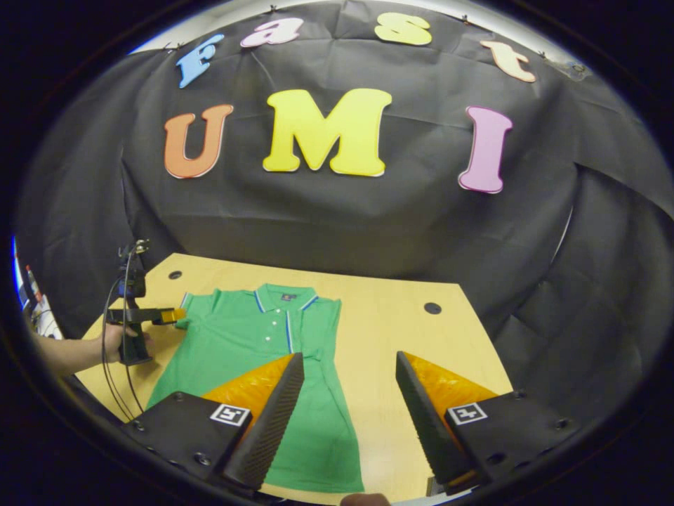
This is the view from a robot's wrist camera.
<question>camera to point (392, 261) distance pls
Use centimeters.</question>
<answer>70.3 cm</answer>
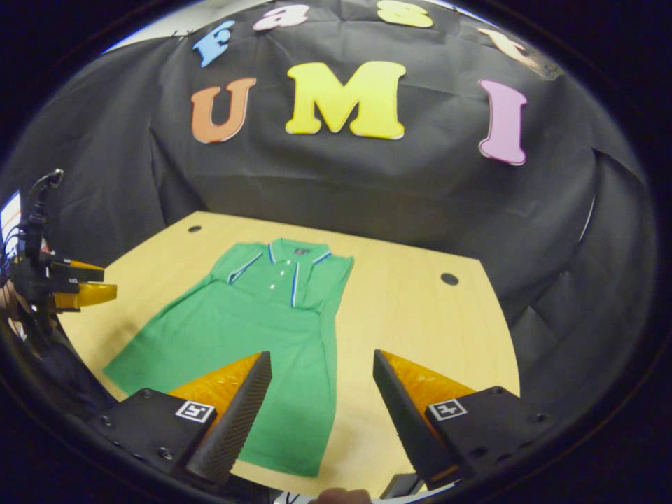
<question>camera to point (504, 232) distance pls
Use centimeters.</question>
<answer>55.8 cm</answer>
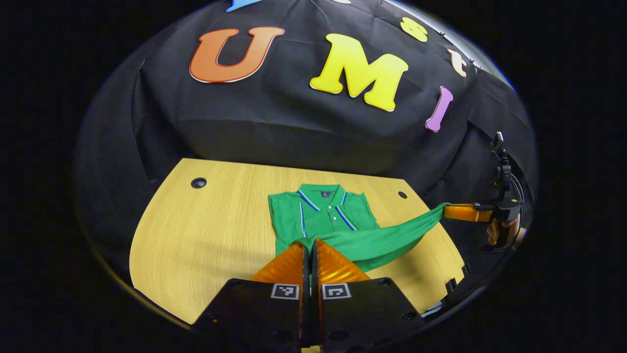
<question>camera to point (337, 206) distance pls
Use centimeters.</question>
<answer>48.8 cm</answer>
